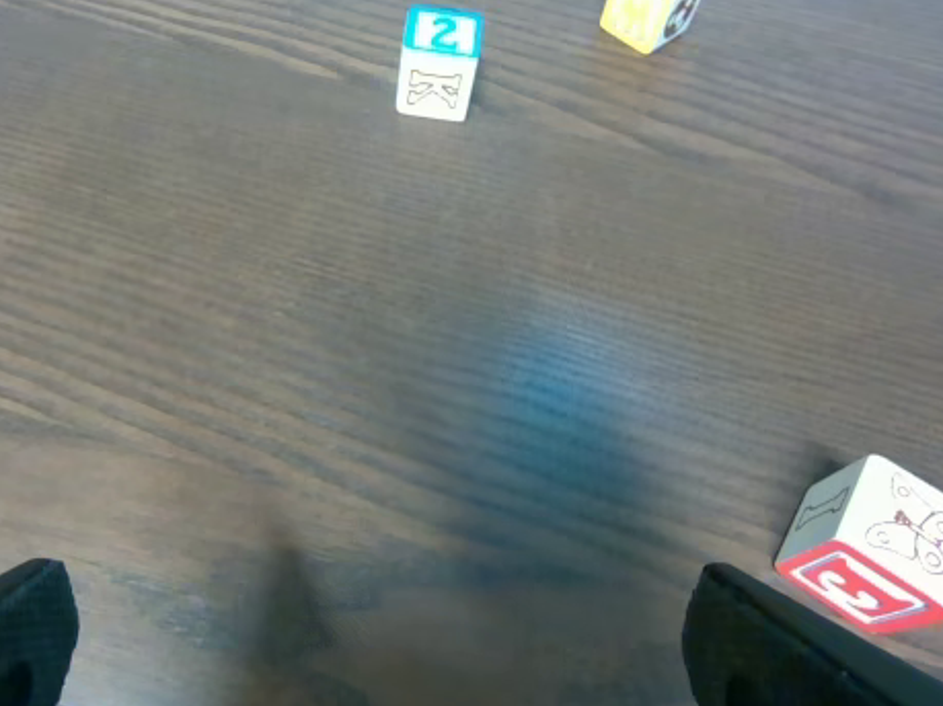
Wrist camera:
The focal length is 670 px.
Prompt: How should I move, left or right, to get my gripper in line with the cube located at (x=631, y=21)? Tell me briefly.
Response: With respect to the fingers, the cube located at (x=631, y=21) is located on the right.

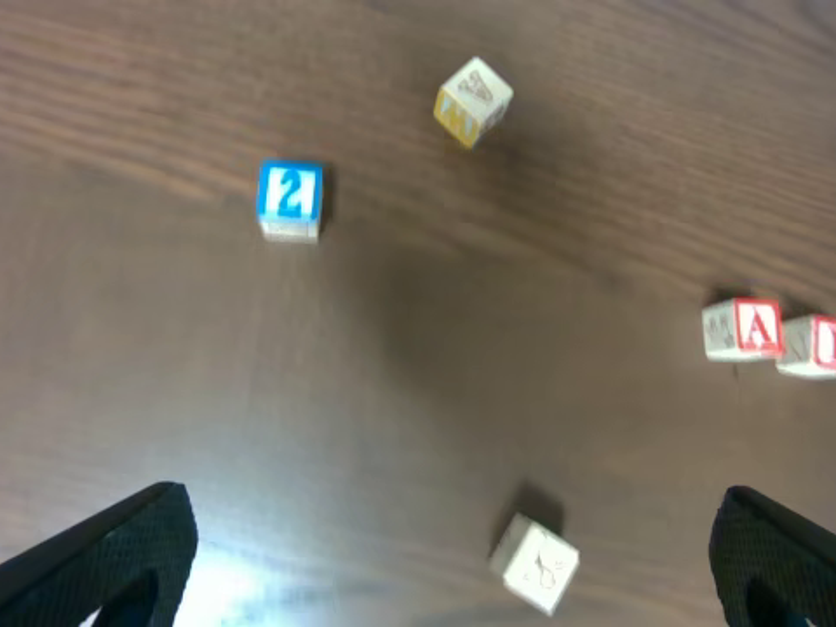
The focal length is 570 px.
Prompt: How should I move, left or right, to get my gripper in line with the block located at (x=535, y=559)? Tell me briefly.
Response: With respect to the fingers, the block located at (x=535, y=559) is located on the right.

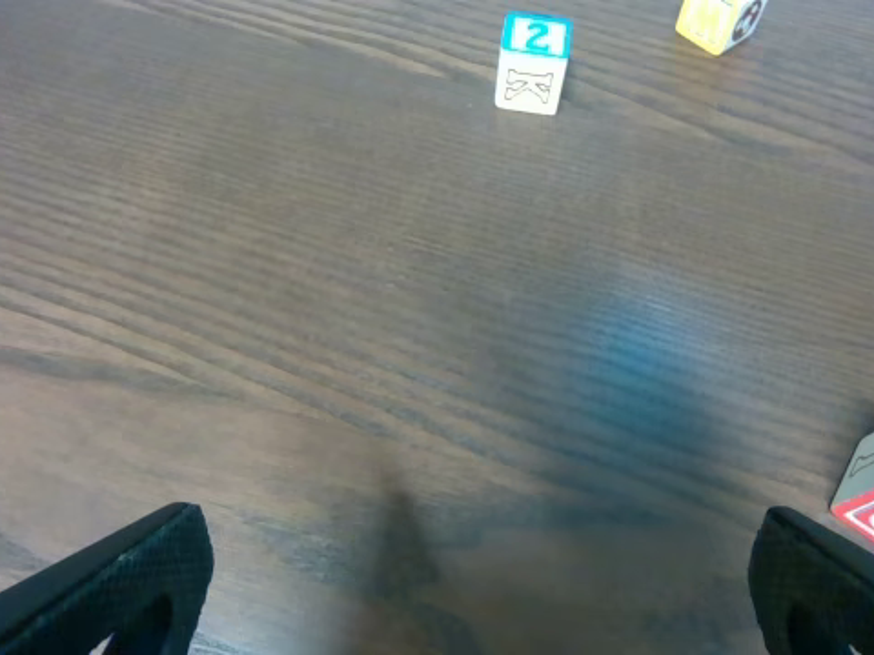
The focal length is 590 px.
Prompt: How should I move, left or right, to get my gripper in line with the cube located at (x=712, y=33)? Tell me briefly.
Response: With respect to the fingers, the cube located at (x=712, y=33) is located on the right.

